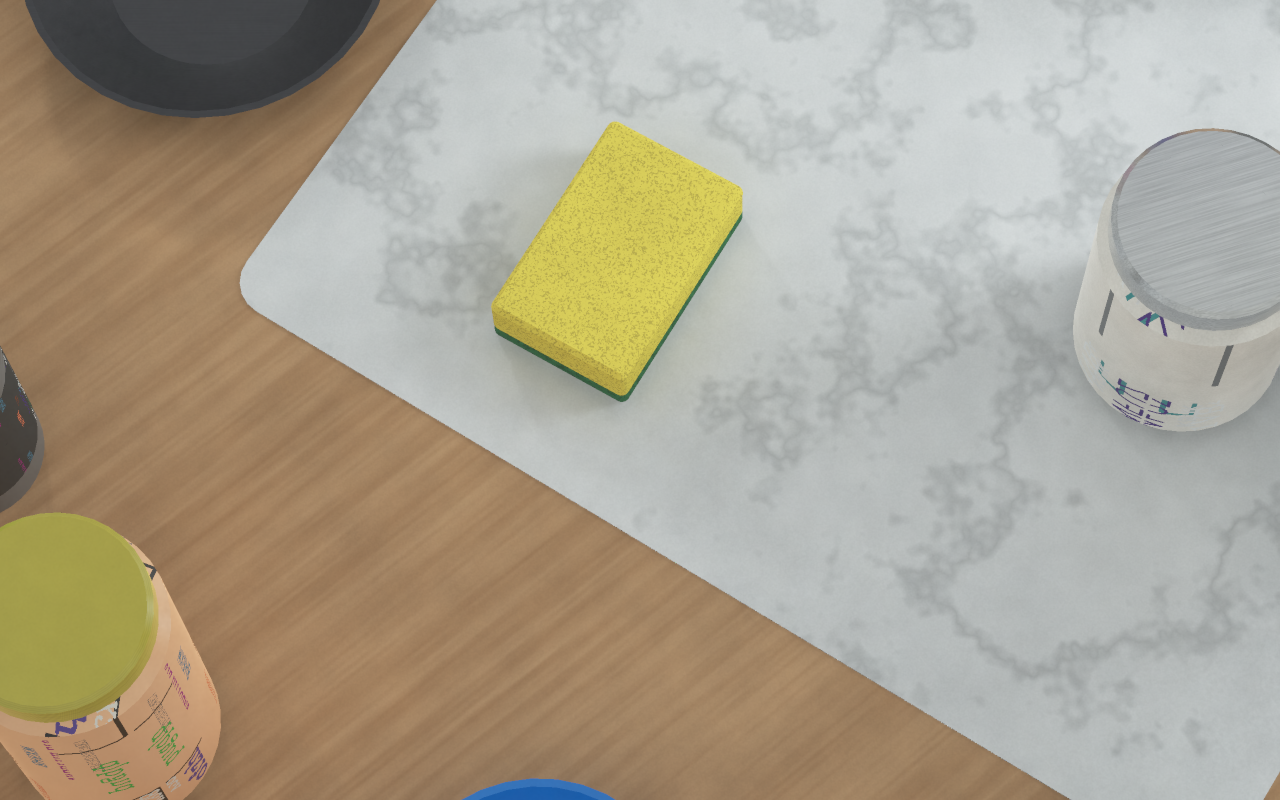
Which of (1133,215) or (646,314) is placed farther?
(646,314)

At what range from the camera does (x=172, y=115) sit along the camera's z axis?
1354 mm

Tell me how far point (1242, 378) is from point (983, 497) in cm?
11.0

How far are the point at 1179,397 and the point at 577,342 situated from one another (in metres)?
0.227

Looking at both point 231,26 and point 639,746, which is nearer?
point 639,746

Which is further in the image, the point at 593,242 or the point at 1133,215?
the point at 593,242

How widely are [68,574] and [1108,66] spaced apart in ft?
1.570

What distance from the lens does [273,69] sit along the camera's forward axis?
4.505ft

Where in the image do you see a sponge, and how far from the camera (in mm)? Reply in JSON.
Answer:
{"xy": [617, 261], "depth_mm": 1324}

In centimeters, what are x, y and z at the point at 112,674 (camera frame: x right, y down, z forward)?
(-17.4, 9.0, 114.1)

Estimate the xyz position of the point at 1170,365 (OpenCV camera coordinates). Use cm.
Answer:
(19.3, -1.3, 125.8)

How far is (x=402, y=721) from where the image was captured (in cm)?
129.1

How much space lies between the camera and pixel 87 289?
4.444 feet

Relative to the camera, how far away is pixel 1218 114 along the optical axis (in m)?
1.370

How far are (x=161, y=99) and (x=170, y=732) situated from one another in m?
0.279

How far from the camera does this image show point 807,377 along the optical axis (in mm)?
1334

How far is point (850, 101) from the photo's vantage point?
137.5cm

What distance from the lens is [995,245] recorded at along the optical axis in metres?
1.352
